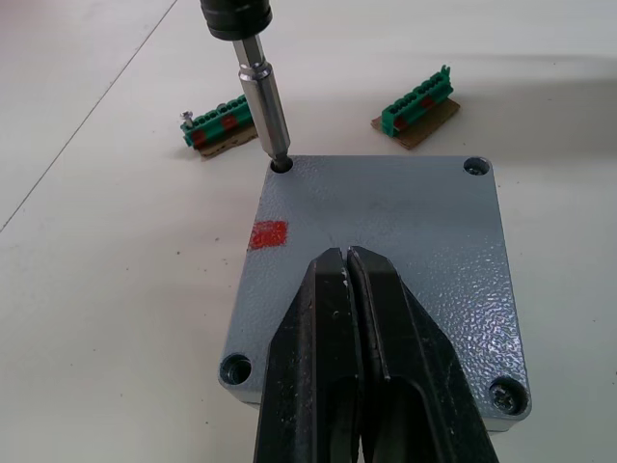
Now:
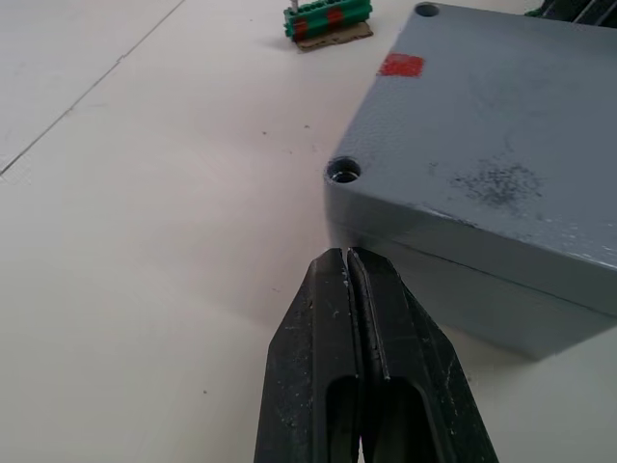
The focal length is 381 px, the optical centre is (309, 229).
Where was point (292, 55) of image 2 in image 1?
[196, 163]
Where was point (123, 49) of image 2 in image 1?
[31, 177]
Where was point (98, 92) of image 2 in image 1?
[8, 228]
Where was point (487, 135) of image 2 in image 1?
hidden
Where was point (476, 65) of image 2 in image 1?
[328, 213]
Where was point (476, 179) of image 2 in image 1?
hidden
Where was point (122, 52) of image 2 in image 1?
[30, 180]
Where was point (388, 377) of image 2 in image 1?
on the gripper
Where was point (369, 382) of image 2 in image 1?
on the gripper
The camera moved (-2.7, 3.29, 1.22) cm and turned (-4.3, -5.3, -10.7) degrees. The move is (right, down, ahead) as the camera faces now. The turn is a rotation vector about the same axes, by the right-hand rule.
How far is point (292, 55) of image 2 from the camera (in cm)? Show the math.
Match in image 1: (196, 163)
Lens distortion: small
Without the rotation = (196, 163) rotated by (4.3, 5.3, 10.7) degrees = (248, 118)
Shift in y = 118 - 55 = 63 px
Pixels from centre = 118 - 229 = -111 px
Depth = (focal length · move down - pixels from centre · move ahead) / shift = (381 · 3.29 - (-111) · 1.22) / 63 = (1253.49 - (-135.42)) / 63 = 1388.91 / 63 = 22.0 cm
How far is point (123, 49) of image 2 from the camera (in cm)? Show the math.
Match in image 1: (31, 177)
Lens distortion: small
Without the rotation = (31, 177) rotated by (4.3, 5.3, 10.7) degrees = (93, 106)
Shift in y = 106 - 49 = 57 px
Pixels from centre = 106 - 229 = -123 px
Depth = (focal length · move down - pixels from centre · move ahead) / shift = (381 · 3.29 - (-123) · 1.22) / 57 = (1253.49 - (-150.06)) / 57 = 1403.55 / 57 = 24.6 cm
